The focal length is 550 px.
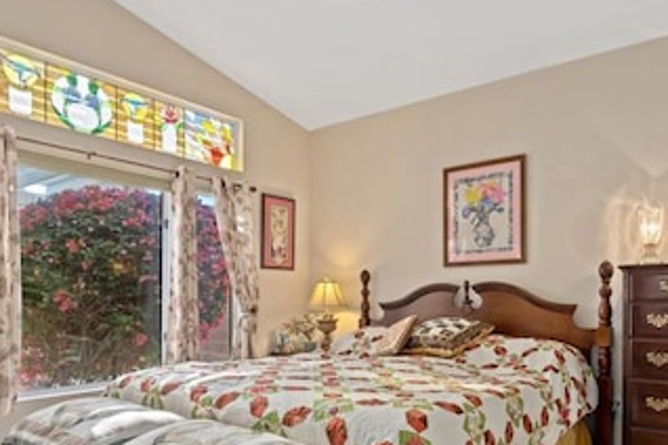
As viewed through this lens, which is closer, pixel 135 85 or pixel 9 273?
pixel 9 273

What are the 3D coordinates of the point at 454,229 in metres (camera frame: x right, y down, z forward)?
(0.96, 0.08, 4.23)

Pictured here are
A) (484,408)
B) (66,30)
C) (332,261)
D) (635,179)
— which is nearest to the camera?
(484,408)

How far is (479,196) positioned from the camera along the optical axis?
13.5ft

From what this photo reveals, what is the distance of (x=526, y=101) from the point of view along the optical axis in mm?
4009

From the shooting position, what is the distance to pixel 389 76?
4438 mm

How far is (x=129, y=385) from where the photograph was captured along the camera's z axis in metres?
2.76

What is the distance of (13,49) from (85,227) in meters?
1.14

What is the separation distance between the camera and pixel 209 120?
474 cm

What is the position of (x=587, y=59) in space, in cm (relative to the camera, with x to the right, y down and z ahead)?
(173, -108, 374)

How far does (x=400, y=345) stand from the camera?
3.66m

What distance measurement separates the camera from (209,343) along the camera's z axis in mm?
4521

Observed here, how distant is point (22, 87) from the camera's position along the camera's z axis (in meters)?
3.79

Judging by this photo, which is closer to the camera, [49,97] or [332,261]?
[49,97]

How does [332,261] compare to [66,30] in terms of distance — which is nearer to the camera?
[66,30]

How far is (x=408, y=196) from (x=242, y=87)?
5.54 feet

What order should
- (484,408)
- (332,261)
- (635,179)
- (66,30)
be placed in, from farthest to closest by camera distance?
(332,261), (66,30), (635,179), (484,408)

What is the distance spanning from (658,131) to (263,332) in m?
3.39

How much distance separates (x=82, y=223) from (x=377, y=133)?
242cm

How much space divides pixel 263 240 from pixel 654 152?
10.2ft

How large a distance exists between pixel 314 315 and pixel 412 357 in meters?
1.55

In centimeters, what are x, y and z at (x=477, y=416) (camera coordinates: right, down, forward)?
(58, 77, 203)

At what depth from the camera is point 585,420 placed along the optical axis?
3.17 m
